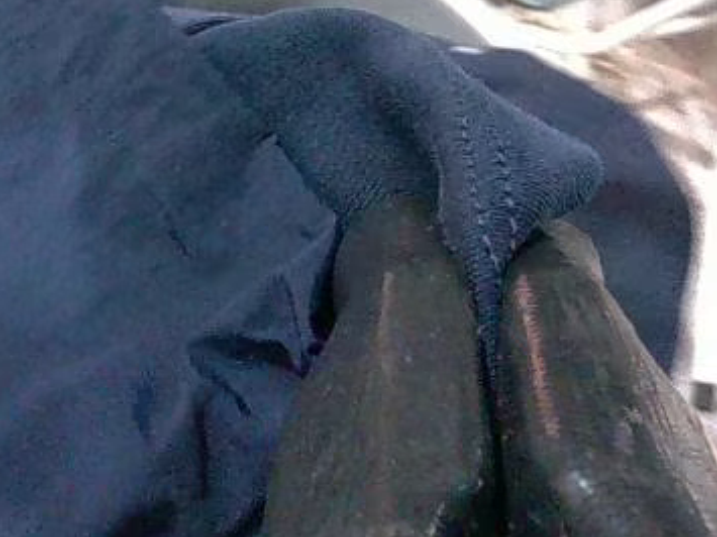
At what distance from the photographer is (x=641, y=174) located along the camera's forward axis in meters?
0.127

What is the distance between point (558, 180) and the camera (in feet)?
0.281

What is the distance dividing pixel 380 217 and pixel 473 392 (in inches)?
1.00

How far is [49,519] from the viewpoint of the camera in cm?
8.4

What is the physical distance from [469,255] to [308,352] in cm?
3.1

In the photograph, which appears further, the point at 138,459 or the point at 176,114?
the point at 176,114

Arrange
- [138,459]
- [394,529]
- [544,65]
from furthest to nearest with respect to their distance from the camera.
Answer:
[544,65] > [138,459] > [394,529]

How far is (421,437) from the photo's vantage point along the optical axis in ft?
0.187

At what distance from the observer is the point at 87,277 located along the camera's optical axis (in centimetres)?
10.3

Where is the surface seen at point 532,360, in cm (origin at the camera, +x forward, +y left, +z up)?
(6.3, -1.3, -0.7)

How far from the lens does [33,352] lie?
97 mm

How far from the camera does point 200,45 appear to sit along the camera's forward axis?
0.115 m

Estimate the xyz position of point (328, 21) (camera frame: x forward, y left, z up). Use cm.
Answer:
(10.6, 0.4, 3.2)

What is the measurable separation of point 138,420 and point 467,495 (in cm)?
4.8

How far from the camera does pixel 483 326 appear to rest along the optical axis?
69 millimetres

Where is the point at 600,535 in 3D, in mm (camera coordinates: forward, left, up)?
(52, -15, -16)

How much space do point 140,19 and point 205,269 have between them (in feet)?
0.134

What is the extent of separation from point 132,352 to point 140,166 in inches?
1.03

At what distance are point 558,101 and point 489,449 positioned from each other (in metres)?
0.089

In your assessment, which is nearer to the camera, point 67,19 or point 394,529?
point 394,529

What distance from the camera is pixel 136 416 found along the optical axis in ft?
0.301

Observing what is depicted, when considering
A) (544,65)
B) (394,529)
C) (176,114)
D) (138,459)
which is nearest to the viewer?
(394,529)

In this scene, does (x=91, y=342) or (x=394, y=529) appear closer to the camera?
(x=394, y=529)
